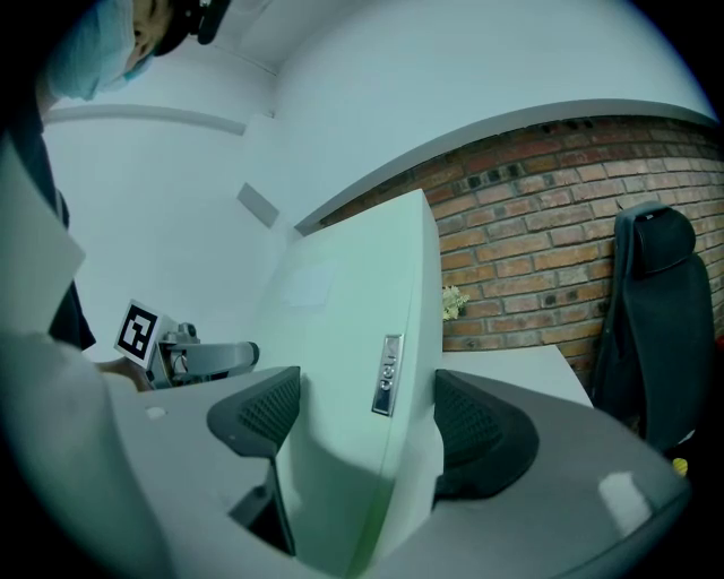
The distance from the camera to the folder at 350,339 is 3.6 inches.
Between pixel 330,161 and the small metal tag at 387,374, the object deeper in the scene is pixel 330,161.
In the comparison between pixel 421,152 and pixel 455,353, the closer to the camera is pixel 421,152.
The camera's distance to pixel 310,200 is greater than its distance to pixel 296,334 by 21.6 inches.
